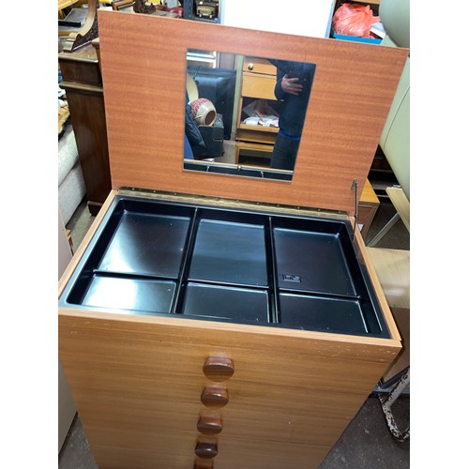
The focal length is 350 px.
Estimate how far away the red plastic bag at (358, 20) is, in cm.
212.7
